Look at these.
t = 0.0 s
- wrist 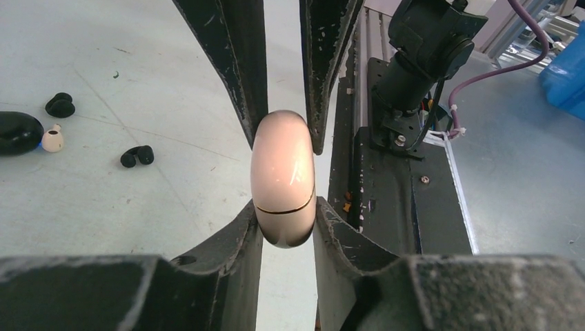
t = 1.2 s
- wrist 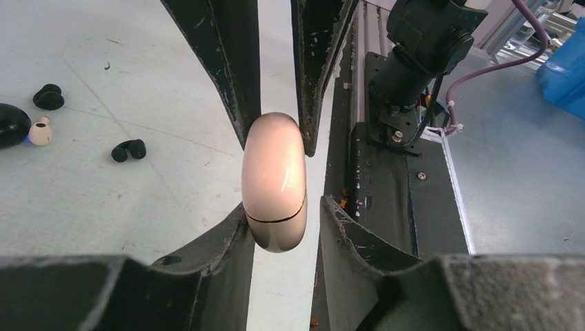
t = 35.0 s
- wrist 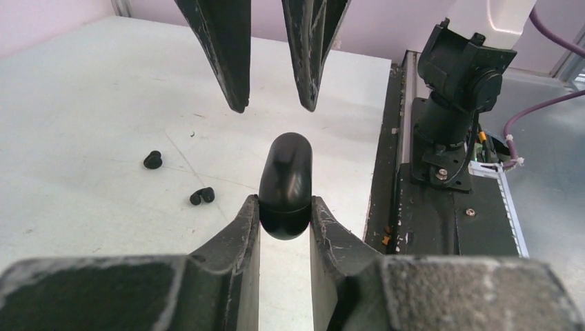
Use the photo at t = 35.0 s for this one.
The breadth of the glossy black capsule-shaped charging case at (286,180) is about 2.4 centimeters.
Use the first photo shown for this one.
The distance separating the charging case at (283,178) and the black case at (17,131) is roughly 25.2 centimeters.
